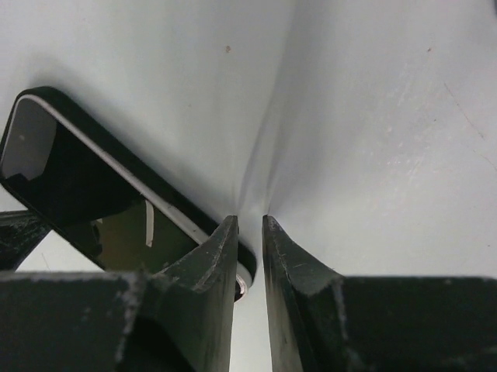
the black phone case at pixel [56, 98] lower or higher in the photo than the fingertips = Higher.
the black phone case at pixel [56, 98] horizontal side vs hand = Left.
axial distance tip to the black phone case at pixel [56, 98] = 0.048 m.
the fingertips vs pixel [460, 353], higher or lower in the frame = Higher.
